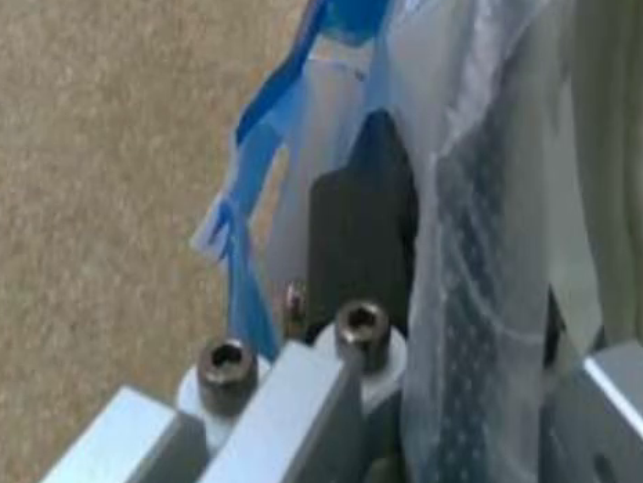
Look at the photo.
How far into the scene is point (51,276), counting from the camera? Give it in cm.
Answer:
36.2 centimeters
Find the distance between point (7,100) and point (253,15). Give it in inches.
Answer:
5.9 inches
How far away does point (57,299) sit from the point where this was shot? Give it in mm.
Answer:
360 millimeters
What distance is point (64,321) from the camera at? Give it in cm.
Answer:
35.9 centimeters
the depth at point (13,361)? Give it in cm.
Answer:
34.9 centimeters
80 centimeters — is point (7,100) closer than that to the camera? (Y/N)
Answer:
Y
